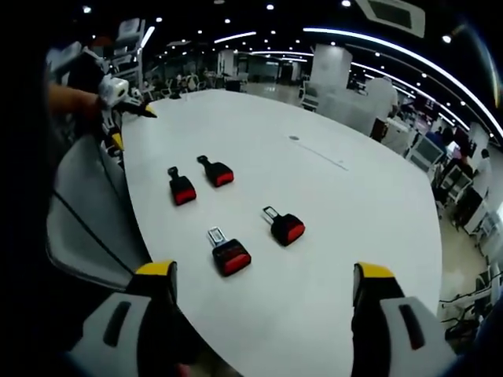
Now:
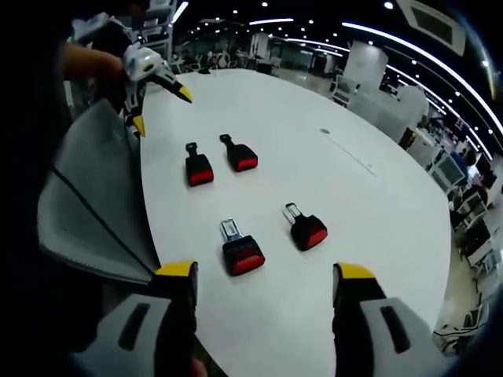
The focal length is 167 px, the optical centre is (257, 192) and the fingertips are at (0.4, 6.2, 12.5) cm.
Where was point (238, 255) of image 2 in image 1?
[227, 257]
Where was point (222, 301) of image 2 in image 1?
[219, 300]
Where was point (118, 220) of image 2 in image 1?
[113, 238]
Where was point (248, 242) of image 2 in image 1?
[234, 244]
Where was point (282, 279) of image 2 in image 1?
[269, 273]
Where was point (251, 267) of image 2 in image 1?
[239, 266]
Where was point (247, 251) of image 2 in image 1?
[234, 252]
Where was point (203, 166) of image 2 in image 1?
[186, 186]
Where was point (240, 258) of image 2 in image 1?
[229, 259]
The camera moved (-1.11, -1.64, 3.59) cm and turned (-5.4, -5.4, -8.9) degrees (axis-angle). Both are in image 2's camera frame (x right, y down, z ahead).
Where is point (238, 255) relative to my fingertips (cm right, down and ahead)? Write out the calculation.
In image 1: (227, 257)
Lens distortion: small
With the camera's turn undone = (227, 257) rotated by (5.4, 5.4, 8.9) degrees = (236, 235)
Disparity in y = 235 - 255 = -20 px
Pixels from centre = 235 - 192 = 43 px
Depth = (focal length * move down - pixels from centre * move ahead) / disparity = (167 * (-1.64) - 43 * 3.59) / (-20) = (-273.88 - 154.37) / (-20) = -428.25 / (-20) = 21.4 cm
Right of the camera: about -2.5 cm
Down from the camera: about 8.6 cm
From the fingertips = (right, down, depth) - fingertips = (-2.5, 8.6, 21.4) - (0.4, 6.2, 12.5) = (-2.9, 2.4, 8.9) cm
Between the fingers? no
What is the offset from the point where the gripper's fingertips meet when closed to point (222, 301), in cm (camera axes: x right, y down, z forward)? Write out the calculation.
In image 1: (219, 300)
Lens distortion: noticeable, but triangulation still works here
With the camera's turn undone = (219, 300) rotated by (5.4, 5.4, 8.9) degrees = (223, 272)
Disparity in y = 272 - 301 = -29 px
Pixels from centre = 272 - 192 = 80 px
Depth = (focal length * move down - pixels from centre * move ahead) / disparity = (167 * (-1.64) - 80 * 3.59) / (-29) = (-273.88 - 287.2) / (-29) = -561.08 / (-29) = 19.3 cm
Right of the camera: about -4.8 cm
Down from the camera: about 15.1 cm
From the fingertips = (right, down, depth) - fingertips = (-4.8, 15.1, 19.3) - (0.4, 6.2, 12.5) = (-5.2, 8.9, 6.8) cm
Between the fingers? no
